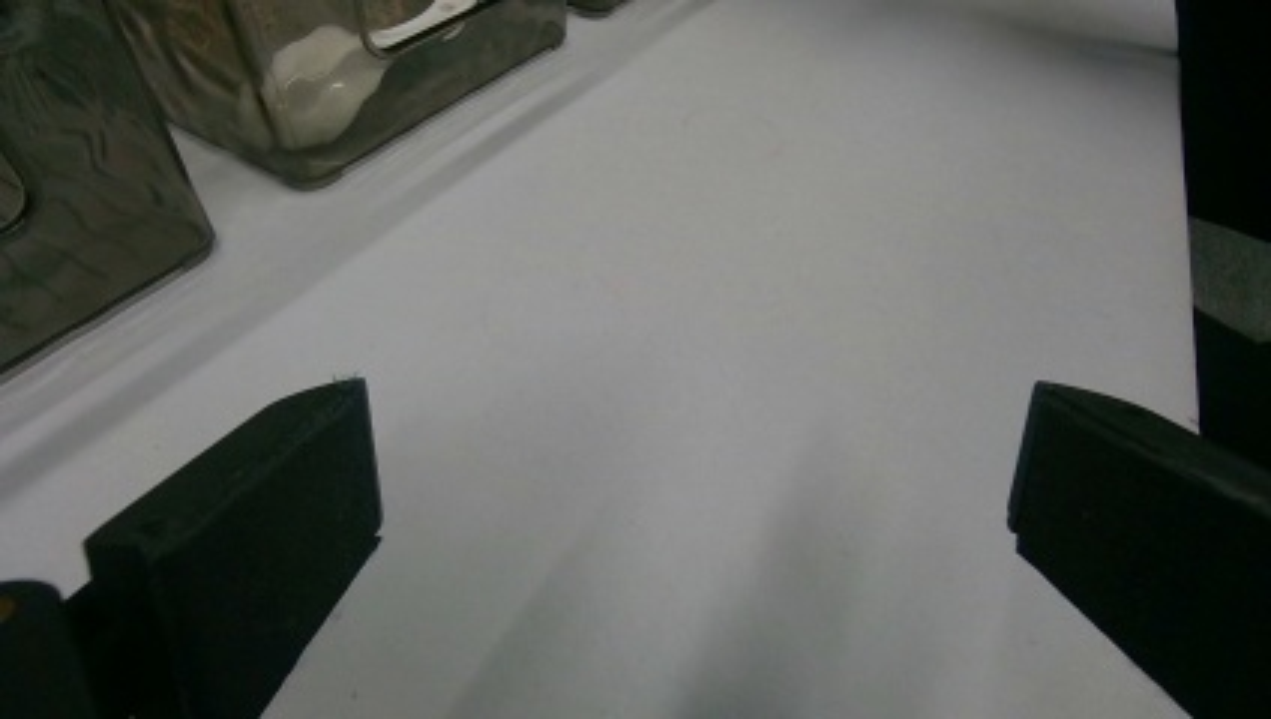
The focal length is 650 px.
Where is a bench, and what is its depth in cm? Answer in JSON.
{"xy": [750, 301], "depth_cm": 19.5}
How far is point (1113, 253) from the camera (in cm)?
23.0
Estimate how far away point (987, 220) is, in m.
0.235
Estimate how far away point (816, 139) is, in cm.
26.1
